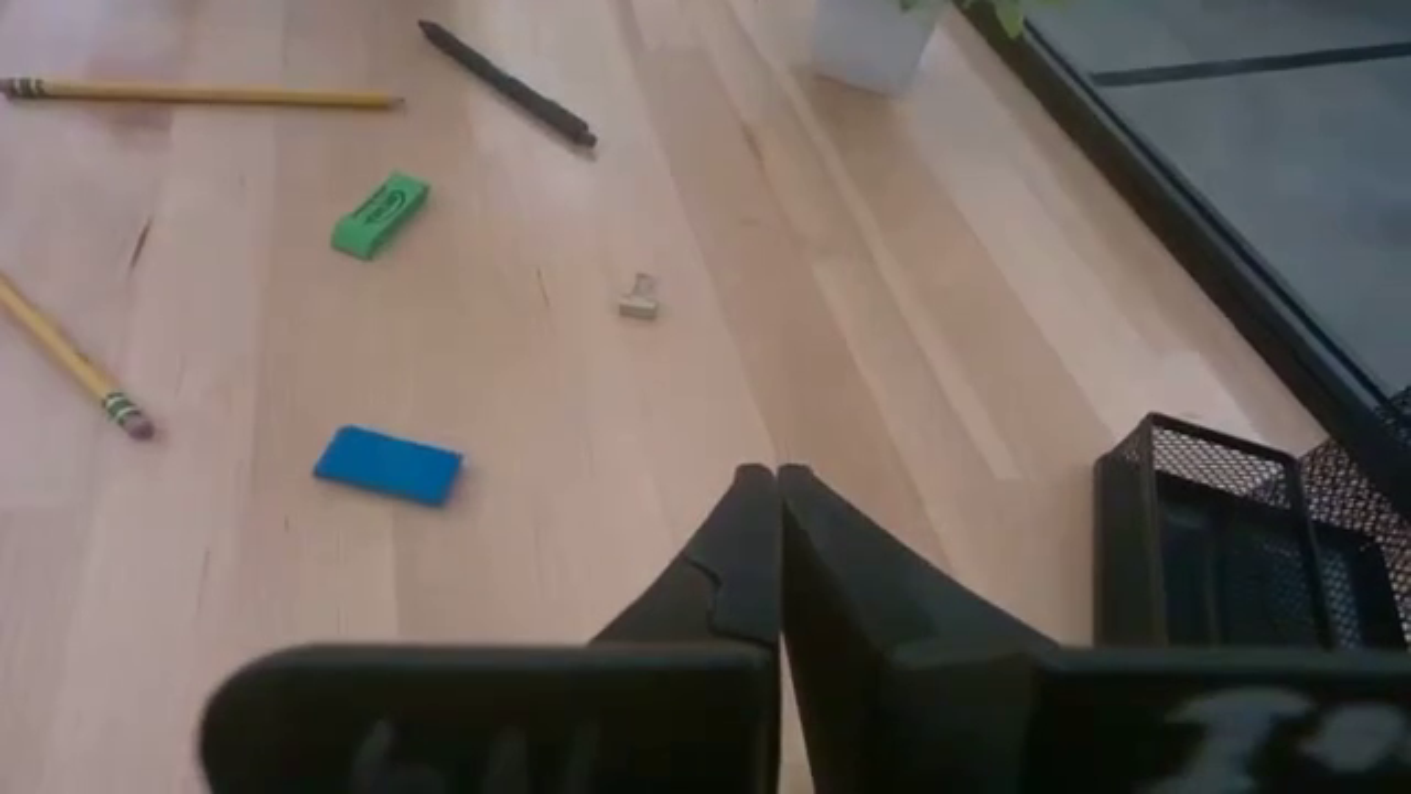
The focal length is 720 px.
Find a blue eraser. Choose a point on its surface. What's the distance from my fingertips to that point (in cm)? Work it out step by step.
Where the fingertips would meet: pixel (772, 513), depth ~ 10.9 cm
Blue eraser: pixel (389, 462), depth ~ 25.3 cm
Ahead = object depth - fingertip depth = 25.3 - 10.9 = 14.4 cm
Right of the fingertips ~ -12.2 cm
Down from the fingertips ~ 0.7 cm
Distance = sqrt(ahead**2 + right**2 + down**2) = sqrt(14.4**2 + (-12.2)**2 + 0.7**2) = 18.9 cm
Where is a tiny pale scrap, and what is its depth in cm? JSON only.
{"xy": [640, 296], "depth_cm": 31.3}
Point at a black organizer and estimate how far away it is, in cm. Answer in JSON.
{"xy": [1235, 541], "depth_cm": 25.1}
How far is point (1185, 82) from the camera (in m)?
2.096
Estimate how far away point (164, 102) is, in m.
0.359
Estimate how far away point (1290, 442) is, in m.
0.302
